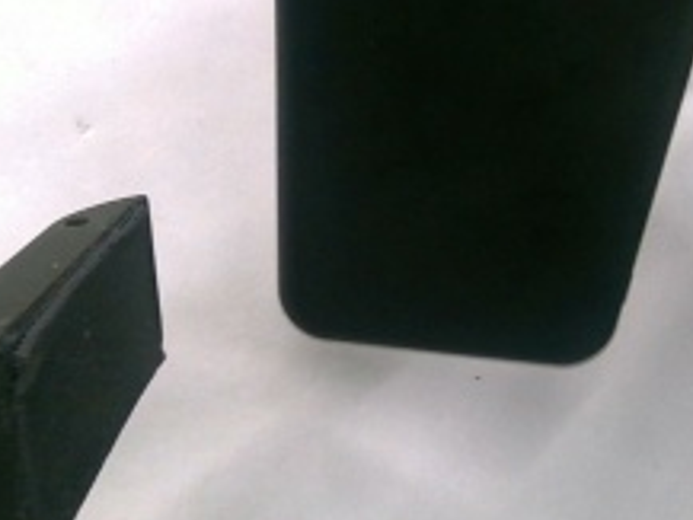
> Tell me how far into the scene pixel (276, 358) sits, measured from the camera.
Approx. 19.1 centimeters
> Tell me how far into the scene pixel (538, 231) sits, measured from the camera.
Approx. 13.7 centimeters
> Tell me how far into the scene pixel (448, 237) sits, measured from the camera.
Approx. 14.1 centimeters
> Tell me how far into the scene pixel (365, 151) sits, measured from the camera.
Approx. 13.4 centimeters
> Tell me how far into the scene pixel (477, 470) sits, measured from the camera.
Approx. 19.3 centimeters
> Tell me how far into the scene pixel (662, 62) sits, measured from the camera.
Approx. 11.6 centimeters
